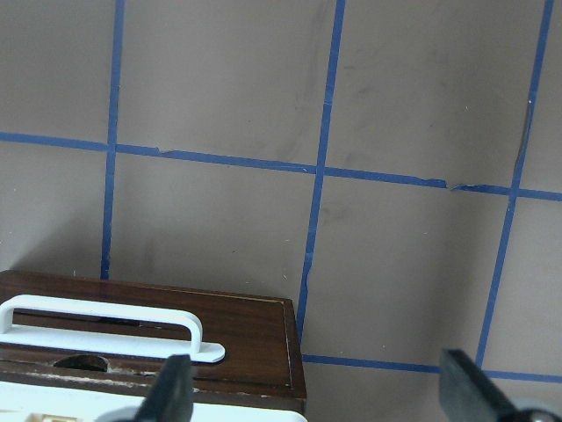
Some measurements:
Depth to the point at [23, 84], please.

About 458 millimetres.

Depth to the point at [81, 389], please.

About 295 millimetres.

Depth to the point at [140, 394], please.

About 296 millimetres.

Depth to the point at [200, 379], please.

About 310 millimetres.

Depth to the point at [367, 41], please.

About 462 millimetres.

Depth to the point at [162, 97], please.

About 465 millimetres.

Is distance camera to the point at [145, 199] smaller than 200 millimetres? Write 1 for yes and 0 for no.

0

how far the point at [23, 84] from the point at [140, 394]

About 372 millimetres.

